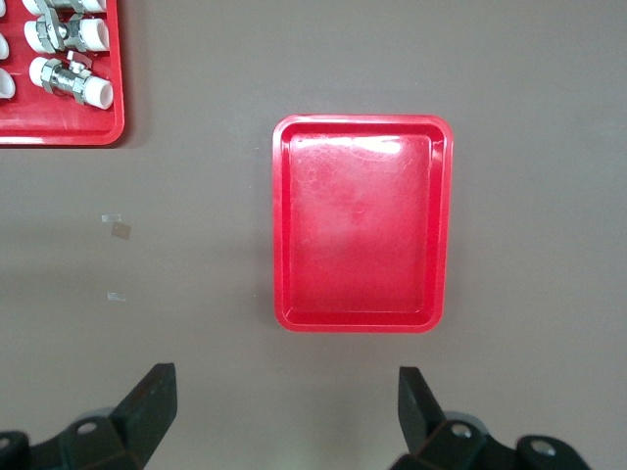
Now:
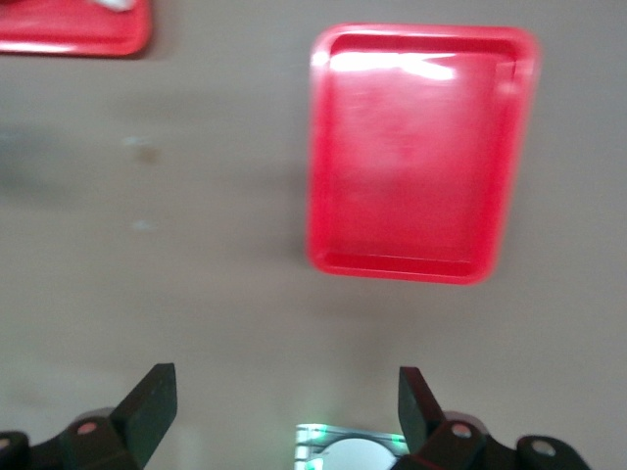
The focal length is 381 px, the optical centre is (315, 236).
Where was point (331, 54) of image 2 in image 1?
[287, 139]
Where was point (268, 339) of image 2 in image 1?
[241, 402]
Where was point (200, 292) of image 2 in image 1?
[171, 360]
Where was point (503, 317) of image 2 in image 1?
[458, 360]
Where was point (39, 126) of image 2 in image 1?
[16, 209]
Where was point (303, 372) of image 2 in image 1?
[276, 434]
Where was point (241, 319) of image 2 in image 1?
[213, 385]
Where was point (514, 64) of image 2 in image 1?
[437, 142]
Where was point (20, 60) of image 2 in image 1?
[2, 151]
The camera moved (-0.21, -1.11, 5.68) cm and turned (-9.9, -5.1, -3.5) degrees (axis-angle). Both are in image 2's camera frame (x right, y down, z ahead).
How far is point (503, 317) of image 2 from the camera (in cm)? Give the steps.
In image 1: (458, 360)
Lens distortion: small
Without the rotation = (458, 360) rotated by (9.9, 5.1, 3.5) degrees = (485, 303)
Parallax in x = 485 - 503 = -18 px
Pixels from centre = 485 - 315 = 170 px
Depth = (focal length * move right - pixels from centre * move ahead) / parallax = (381 * (-0.21) - 170 * 5.68) / (-18) = (-80.01 - 965.6) / (-18) = -1045.61 / (-18) = 58.1 cm
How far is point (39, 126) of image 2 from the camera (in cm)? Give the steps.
In image 1: (16, 209)
Lens distortion: small
Without the rotation = (16, 209) rotated by (9.9, 5.1, 3.5) degrees = (63, 128)
Parallax in x = 63 - 39 = 24 px
Pixels from centre = 63 - 315 = -252 px
Depth = (focal length * move right - pixels from centre * move ahead) / parallax = (381 * (-0.21) - (-252) * 5.68) / 24 = (-80.01 - (-1431.36)) / 24 = 1351.35 / 24 = 56.3 cm
